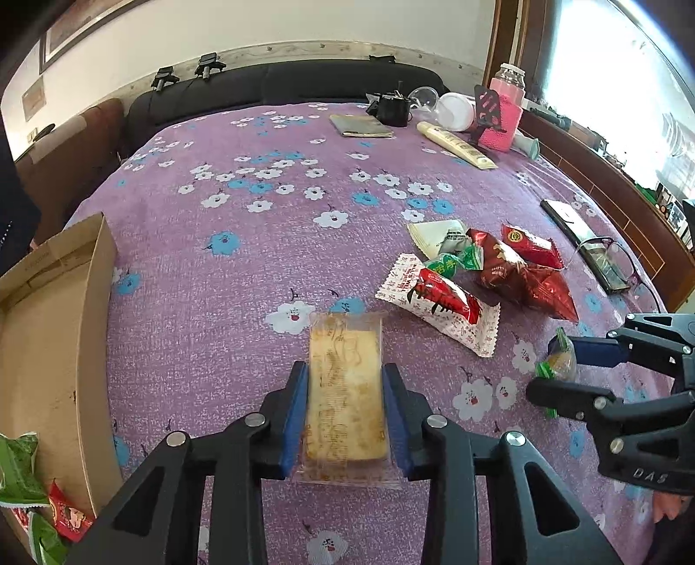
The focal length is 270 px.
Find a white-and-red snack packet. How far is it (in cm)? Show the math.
Position in the image: (413, 287)
Edges: (433, 325), (456, 285)
Size in pixels = √((456 − 433)² + (325 − 285)²) = 46 px
Real size ≈ 2.6 cm
Depth = focal length × real size ÷ size in pixels = 270 × 2.6 ÷ 46 = 15.3 cm
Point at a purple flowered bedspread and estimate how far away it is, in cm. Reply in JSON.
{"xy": [252, 220], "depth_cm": 20.0}
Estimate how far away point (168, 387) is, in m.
0.12
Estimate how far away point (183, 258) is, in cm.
17.1
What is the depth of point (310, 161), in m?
0.27
